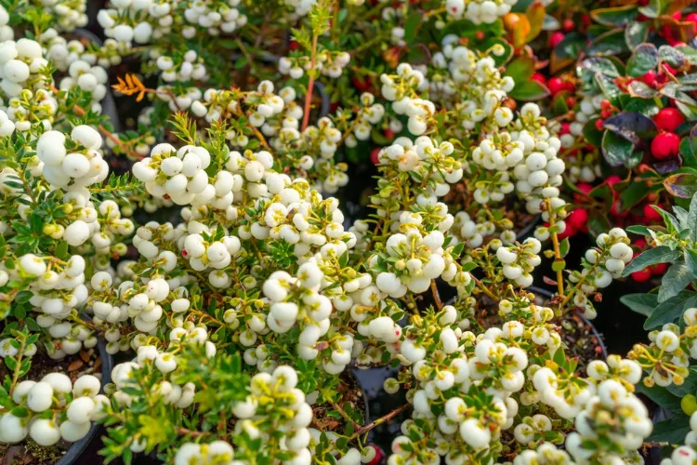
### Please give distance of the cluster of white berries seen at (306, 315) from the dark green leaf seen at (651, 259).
16.0 centimeters.

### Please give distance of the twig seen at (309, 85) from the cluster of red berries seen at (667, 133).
19.1 centimeters.

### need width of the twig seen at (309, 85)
0.4 centimeters.

